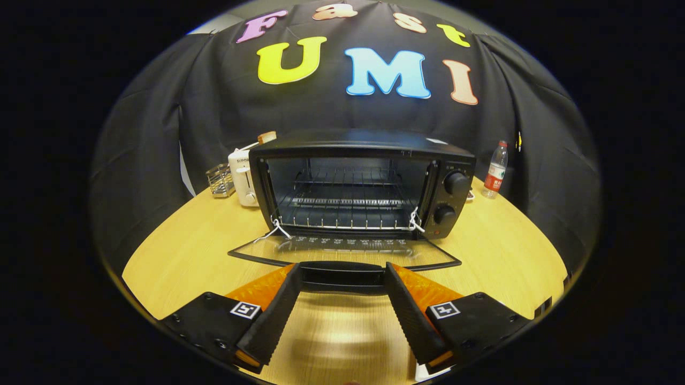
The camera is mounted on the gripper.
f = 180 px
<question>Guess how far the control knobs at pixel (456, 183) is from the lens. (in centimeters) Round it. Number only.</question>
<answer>22</answer>
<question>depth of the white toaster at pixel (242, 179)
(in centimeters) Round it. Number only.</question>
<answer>34</answer>
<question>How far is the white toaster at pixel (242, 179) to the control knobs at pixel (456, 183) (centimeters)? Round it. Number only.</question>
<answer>41</answer>
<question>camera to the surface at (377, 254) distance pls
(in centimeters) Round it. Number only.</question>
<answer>26</answer>
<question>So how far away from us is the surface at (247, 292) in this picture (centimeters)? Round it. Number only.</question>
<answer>8</answer>
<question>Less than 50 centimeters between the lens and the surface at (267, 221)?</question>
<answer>yes</answer>
